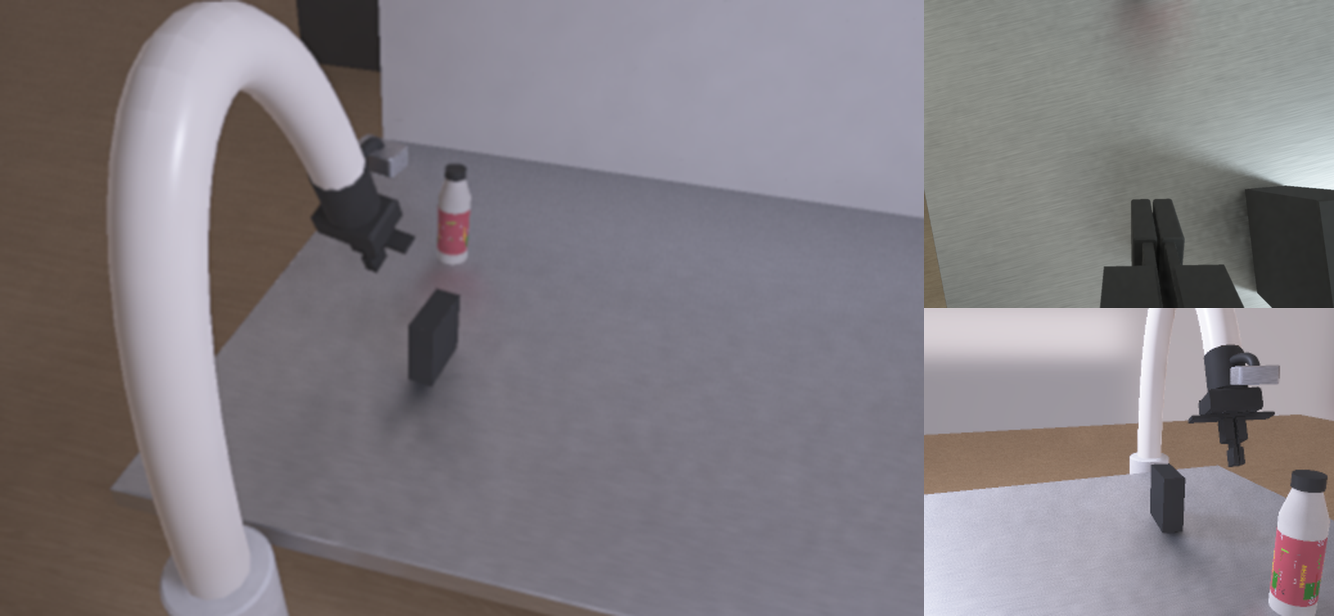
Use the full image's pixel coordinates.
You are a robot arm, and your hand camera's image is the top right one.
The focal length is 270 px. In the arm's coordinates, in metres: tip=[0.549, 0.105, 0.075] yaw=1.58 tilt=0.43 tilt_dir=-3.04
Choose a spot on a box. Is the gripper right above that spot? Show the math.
Box: pixel (1292, 245)
Spot straight below the gripper: (1144, 201)
Offset right in the picture ≈ 0.078 m
Offset up in the picture ≈ -0.017 m
Picture right, in the arm's axes = (cos(yaw), sin(yaw)) = (cos(1.58), sin(1.58)) = (-0.009, 1.000)
Picture up, in the arm's axes = (-sin(yaw), cos(yaw)) = (-1.000, -0.009)
Move = offset right · picture right + offset up · picture up = 0.078 · (-0.009, 1.000) + (-0.017) · (-1.000, -0.009) = (0.016, 0.078) m
Target = tip + move = (0.549, 0.105) + (0.016, 0.078) = (0.565, 0.183) m
Distance to move = √(0.016² + 0.078²) = 0.080 m
Lined up (within 0.02 m)? 0.080 ≥ 0.02, so no
